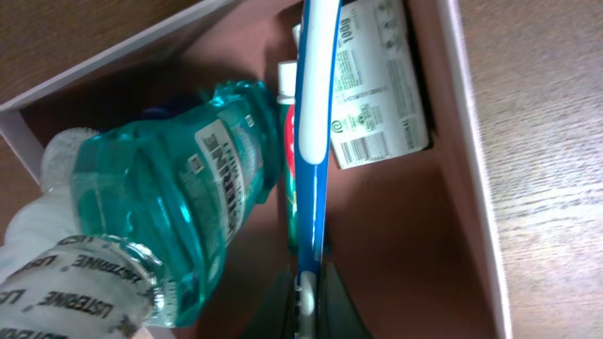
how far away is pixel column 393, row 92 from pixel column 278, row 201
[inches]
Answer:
4.6 inches
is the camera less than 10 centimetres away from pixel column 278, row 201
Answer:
no
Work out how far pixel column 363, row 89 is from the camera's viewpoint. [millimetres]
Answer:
164 millimetres
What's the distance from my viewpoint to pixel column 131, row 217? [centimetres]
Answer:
8.6 centimetres
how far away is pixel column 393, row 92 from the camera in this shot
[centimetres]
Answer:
16.2 centimetres
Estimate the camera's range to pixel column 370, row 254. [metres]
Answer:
0.236 metres
